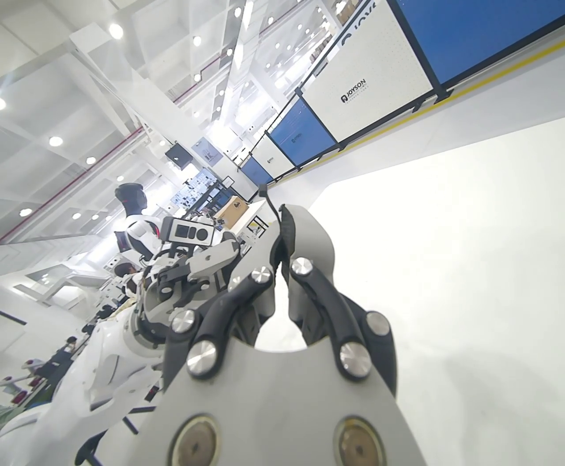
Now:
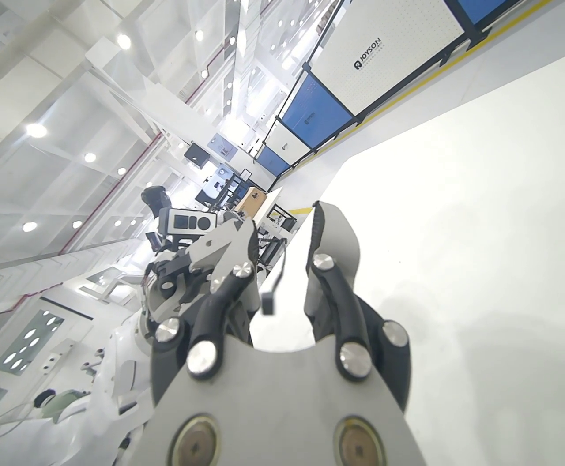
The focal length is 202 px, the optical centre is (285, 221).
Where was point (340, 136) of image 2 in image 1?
[323, 158]
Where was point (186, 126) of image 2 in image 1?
[172, 125]
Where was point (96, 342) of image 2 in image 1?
[25, 351]
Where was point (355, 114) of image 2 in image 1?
[338, 140]
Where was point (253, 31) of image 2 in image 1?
[250, 48]
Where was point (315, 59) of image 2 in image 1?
[307, 86]
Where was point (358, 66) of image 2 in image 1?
[344, 100]
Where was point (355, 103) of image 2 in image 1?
[339, 132]
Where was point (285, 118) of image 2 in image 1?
[274, 133]
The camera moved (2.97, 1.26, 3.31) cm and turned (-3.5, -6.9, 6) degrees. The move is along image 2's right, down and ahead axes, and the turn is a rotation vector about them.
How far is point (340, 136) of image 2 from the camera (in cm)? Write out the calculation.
In image 1: (323, 158)
Lens distortion: small
Without the rotation = (323, 158) rotated by (3.5, 6.9, -6) degrees = (342, 137)
Disparity in x = 342 - 340 = 2 px, too small to triangulate
Estimated depth ≈ 332.4 cm
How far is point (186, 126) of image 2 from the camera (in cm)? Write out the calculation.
In image 1: (172, 125)
Lens distortion: small
Without the rotation = (172, 125) rotated by (3.5, 6.9, -6) degrees = (190, 127)
Disparity in x = 190 - 186 = 4 px, too small to triangulate
Estimated depth ≈ 387.0 cm
